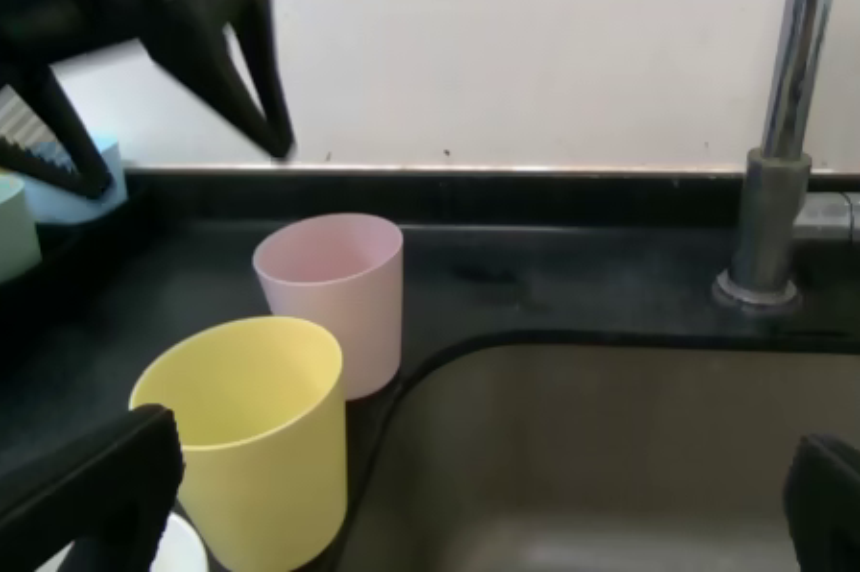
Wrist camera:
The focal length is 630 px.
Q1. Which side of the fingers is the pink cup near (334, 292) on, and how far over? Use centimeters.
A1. 8.5 cm to the left

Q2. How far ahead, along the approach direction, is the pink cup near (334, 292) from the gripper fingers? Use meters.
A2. 0.166 m

